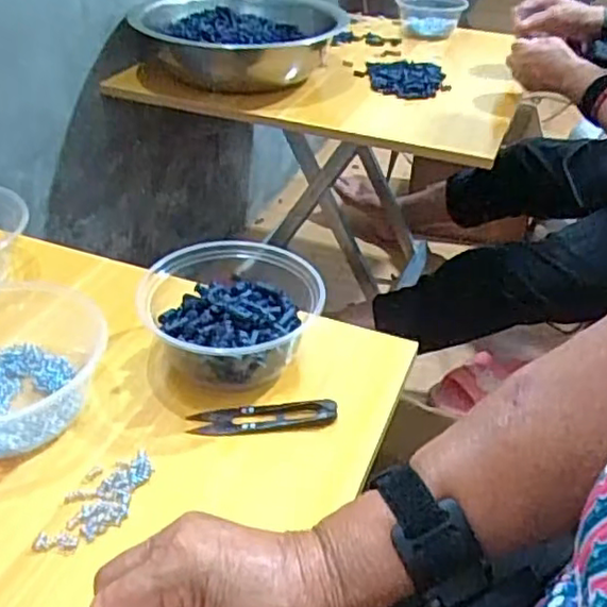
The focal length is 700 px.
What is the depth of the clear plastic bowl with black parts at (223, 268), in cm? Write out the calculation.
Opposite edges: (136, 303), (326, 303)
Real size ≈ 14.4 cm
Size in pixels = 326 − 136 = 190 px
Depth = focal length × real size / size in pixels = 700 × 14.4 / 190 = 53.1 cm
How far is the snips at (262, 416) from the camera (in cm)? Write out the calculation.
Opposite edges: (187, 420), (337, 407)
Real size ≈ 10.5 cm
Size in pixels = √((337 − 187)² + (420 − 407)²) = 151 px
Depth = focal length × real size / size in pixels = 700 × 10.5 / 151 = 48.7 cm
